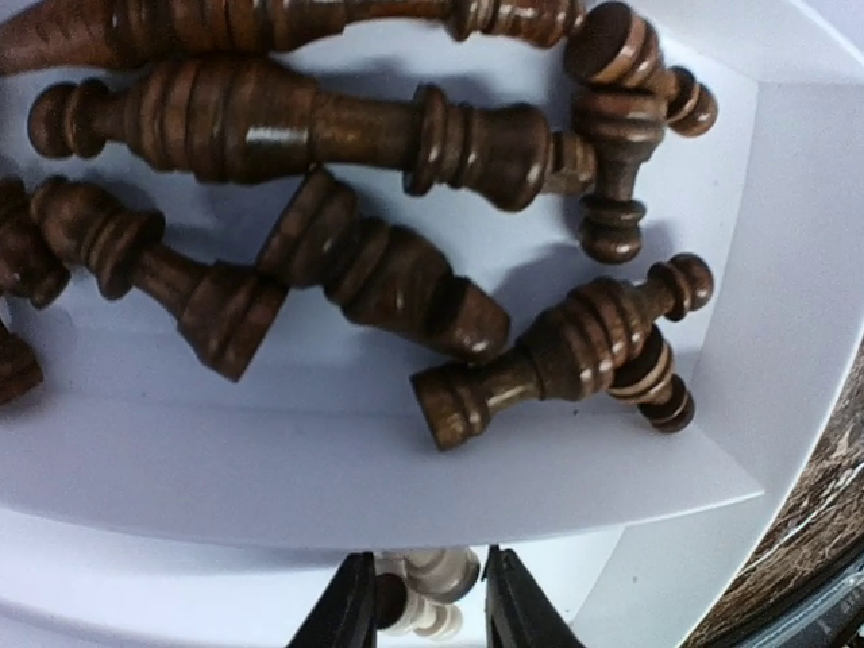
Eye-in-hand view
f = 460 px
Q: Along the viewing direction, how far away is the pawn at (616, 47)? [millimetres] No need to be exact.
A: 52 mm
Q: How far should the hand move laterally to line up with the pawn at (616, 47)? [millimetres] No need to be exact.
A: right by 25 mm
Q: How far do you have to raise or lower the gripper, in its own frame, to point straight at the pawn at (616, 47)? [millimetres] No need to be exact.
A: up by 101 mm
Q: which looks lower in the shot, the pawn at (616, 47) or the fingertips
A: the fingertips
